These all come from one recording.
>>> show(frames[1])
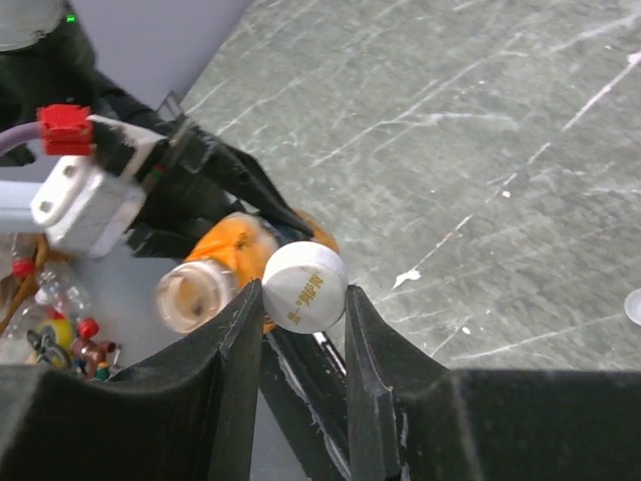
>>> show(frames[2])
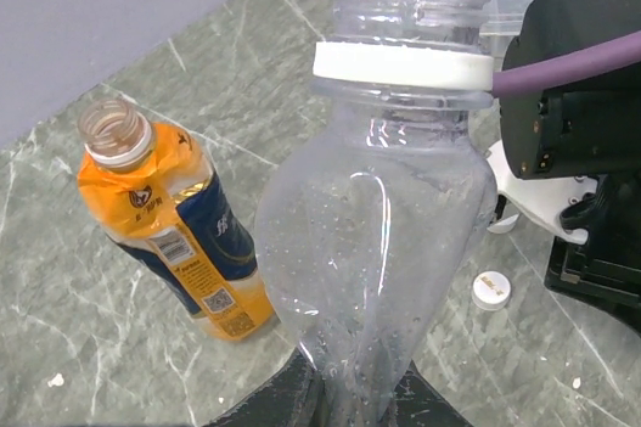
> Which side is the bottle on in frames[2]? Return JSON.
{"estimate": "left"}
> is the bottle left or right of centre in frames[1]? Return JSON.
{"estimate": "left"}
